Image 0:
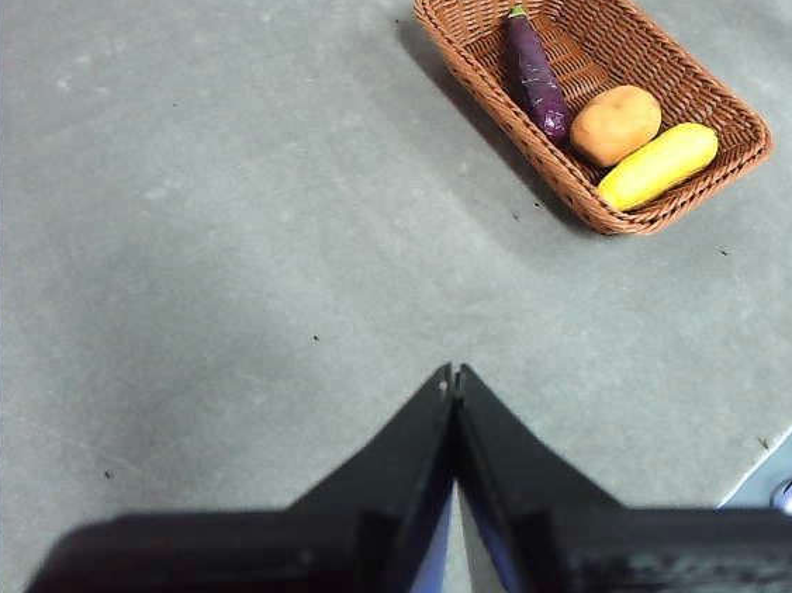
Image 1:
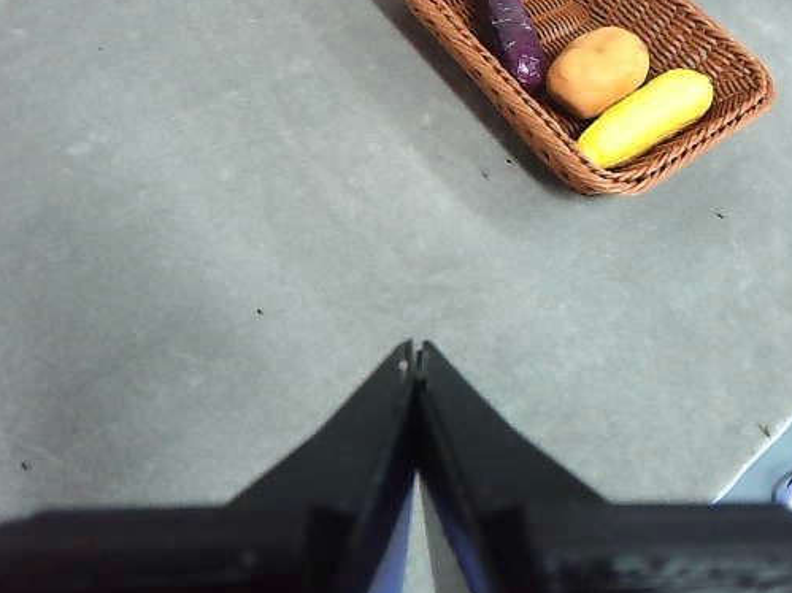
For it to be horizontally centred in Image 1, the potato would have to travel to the left.
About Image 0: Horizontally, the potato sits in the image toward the right.
